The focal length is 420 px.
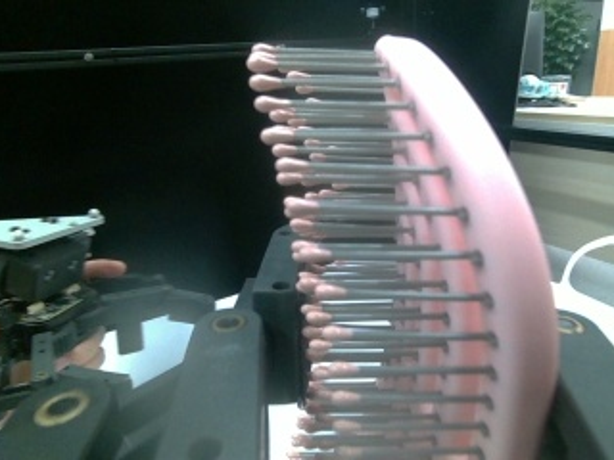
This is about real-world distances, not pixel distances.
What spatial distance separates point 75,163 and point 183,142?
0.939 ft

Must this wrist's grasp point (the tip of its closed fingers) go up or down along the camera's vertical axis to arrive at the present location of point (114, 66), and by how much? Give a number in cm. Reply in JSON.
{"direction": "up", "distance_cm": 43.6}

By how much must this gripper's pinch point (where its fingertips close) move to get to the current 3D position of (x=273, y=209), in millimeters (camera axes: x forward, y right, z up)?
(1370, -131, 78)

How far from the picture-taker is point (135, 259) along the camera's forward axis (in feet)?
4.177

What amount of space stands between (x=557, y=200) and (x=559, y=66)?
318.2 cm

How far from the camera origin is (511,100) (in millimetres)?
1218

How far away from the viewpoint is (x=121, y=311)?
30.4cm

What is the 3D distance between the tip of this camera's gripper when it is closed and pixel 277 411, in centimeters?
29.7

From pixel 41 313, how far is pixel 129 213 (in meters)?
1.022

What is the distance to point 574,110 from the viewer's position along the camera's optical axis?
139.2cm

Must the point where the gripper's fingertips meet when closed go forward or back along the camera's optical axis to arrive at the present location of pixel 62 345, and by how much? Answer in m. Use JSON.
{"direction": "forward", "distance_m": 0.156}

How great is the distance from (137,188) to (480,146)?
1.281 m

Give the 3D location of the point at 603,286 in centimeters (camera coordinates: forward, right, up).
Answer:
(134.9, 101.0, -19.3)

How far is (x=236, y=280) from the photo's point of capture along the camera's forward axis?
1.472 m

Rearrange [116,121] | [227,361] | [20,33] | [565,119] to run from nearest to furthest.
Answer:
[227,361] → [20,33] → [116,121] → [565,119]

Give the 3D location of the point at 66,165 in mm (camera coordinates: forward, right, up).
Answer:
(1126, -627, 169)

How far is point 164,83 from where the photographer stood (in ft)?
3.903

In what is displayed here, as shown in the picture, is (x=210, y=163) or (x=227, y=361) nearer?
(x=227, y=361)

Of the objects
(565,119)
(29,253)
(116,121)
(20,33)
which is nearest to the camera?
(29,253)

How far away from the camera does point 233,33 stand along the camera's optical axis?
1.250 m

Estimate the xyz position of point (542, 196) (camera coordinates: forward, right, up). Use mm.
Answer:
(1542, 904, 130)

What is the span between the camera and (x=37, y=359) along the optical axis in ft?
0.802

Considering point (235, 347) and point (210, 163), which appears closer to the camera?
point (235, 347)

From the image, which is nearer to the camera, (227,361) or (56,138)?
(227,361)

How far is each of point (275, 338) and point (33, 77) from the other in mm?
1226

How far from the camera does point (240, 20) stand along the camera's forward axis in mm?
1251

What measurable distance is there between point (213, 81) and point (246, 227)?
0.474 metres
